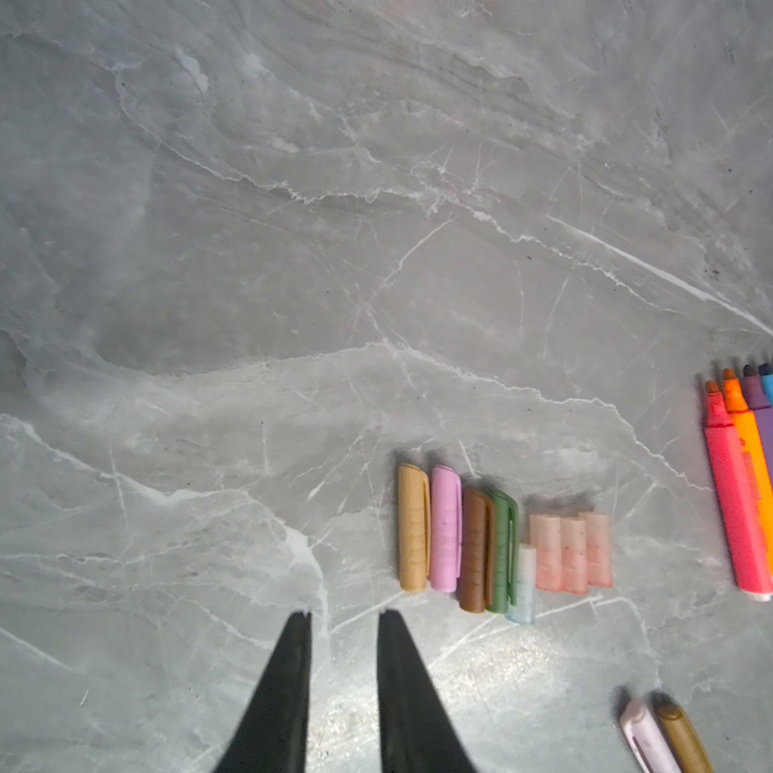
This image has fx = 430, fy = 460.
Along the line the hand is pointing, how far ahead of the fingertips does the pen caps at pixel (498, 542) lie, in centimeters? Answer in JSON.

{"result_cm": 10.5}

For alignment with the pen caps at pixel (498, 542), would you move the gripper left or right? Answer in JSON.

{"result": "right"}

